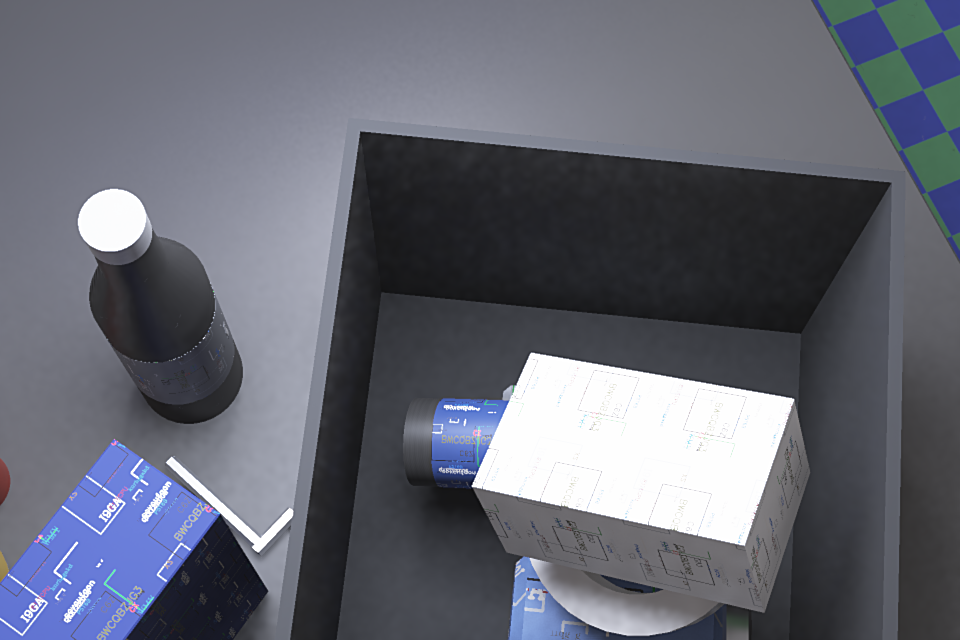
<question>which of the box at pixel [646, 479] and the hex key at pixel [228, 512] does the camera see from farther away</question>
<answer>the hex key</answer>
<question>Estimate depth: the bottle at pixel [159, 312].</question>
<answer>80.2 cm</answer>
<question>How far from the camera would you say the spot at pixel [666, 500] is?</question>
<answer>70.1 cm</answer>
